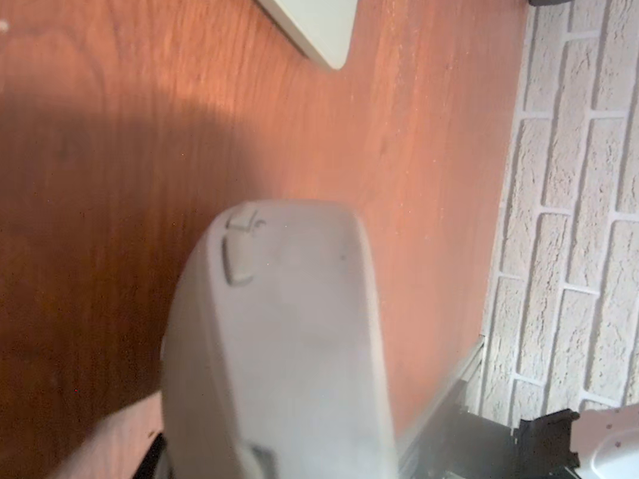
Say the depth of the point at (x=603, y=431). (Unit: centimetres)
41.5 centimetres

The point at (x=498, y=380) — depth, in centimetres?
77.8 centimetres

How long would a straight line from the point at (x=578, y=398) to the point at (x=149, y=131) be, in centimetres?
81.5 centimetres

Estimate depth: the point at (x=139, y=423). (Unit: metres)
0.104 metres

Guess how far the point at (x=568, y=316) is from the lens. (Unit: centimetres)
72.5 centimetres

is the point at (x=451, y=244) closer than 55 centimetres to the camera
yes

